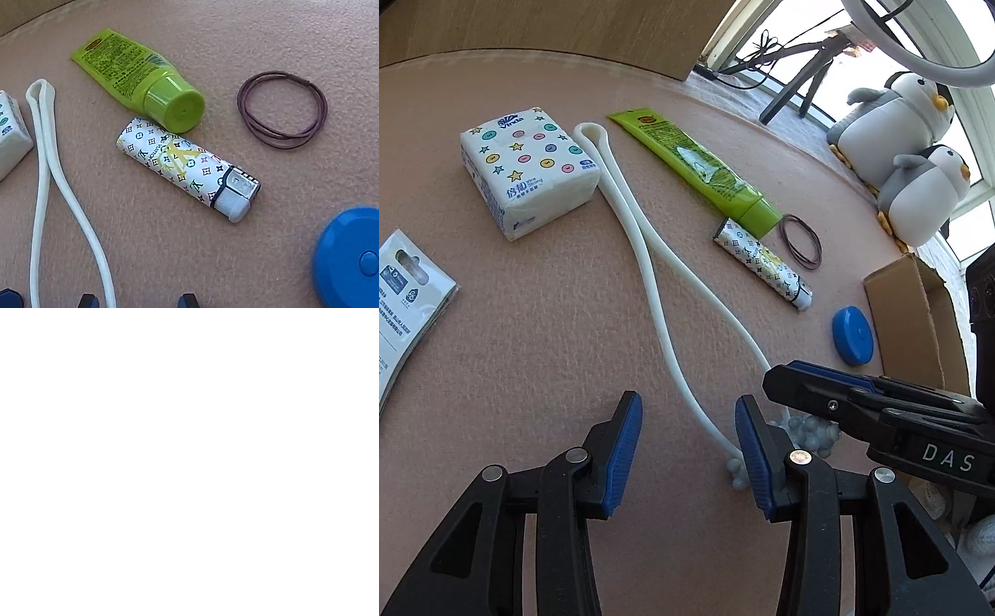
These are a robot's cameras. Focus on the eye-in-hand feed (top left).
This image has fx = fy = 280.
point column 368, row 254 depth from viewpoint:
0.094 meters
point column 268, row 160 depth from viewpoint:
0.139 meters
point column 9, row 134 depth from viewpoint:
0.168 meters
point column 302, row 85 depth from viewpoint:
0.157 meters
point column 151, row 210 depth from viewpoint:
0.140 meters
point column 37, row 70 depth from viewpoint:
0.248 meters
